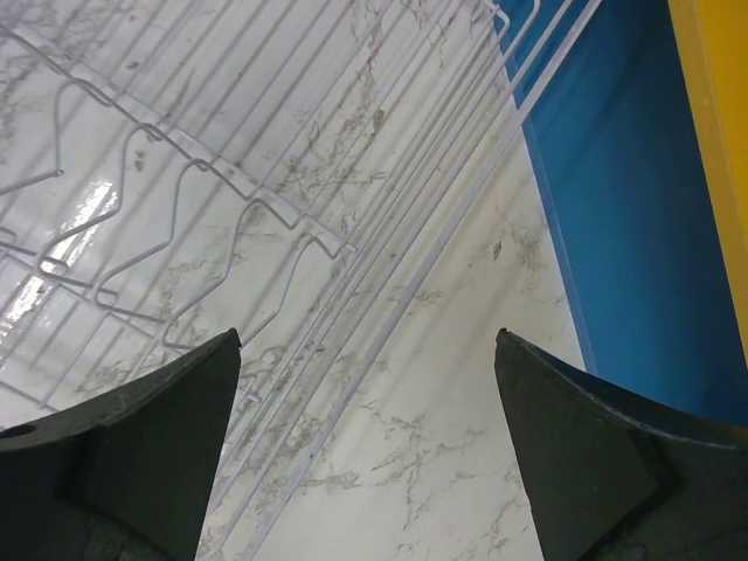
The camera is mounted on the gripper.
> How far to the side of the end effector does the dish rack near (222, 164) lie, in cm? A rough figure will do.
Estimate: 9 cm to the left.
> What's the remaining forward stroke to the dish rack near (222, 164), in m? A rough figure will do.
The dish rack near (222, 164): 0.16 m.
